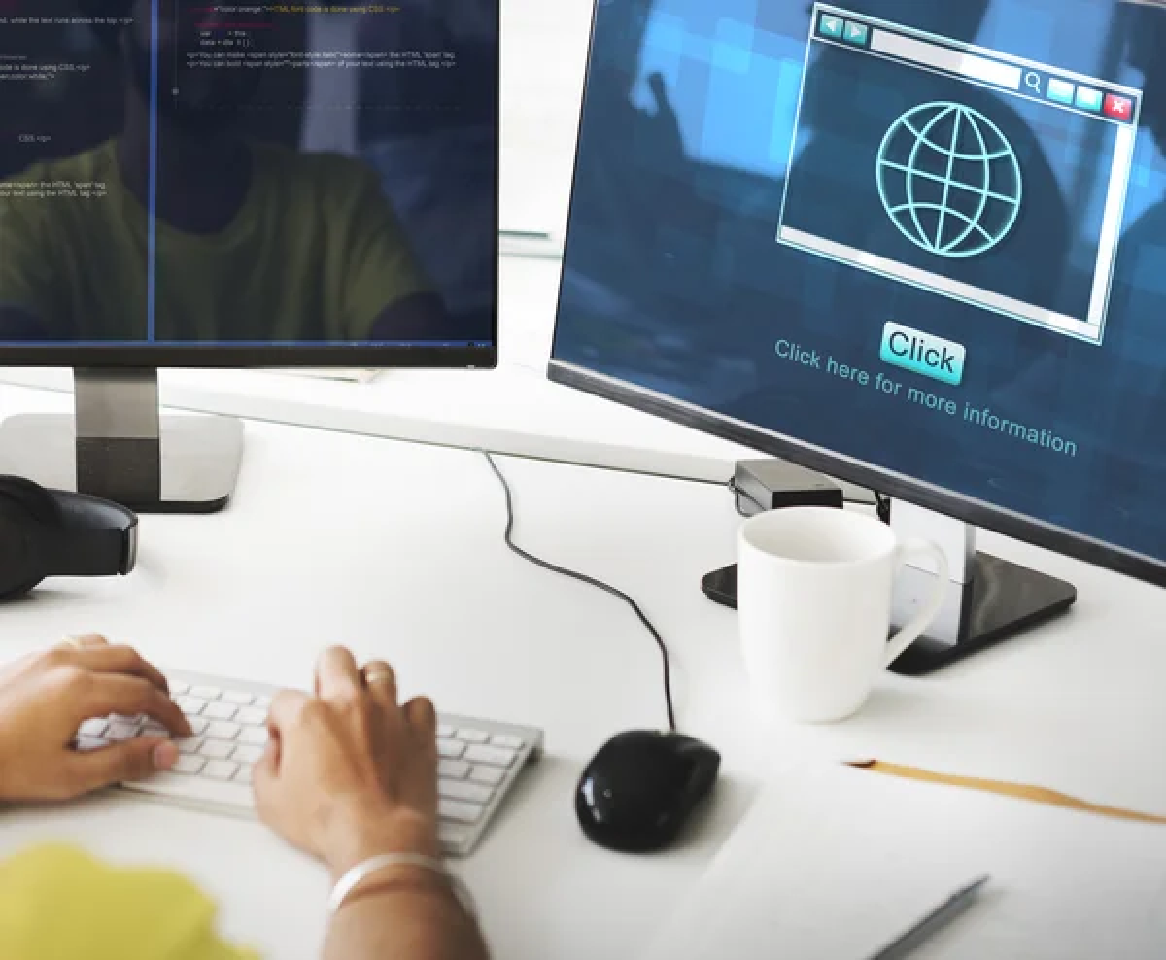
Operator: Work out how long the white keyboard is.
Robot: approx. 0.8 feet
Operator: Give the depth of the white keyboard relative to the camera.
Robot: approx. 4.7 feet
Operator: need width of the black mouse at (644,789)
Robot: approx. 0.2 feet
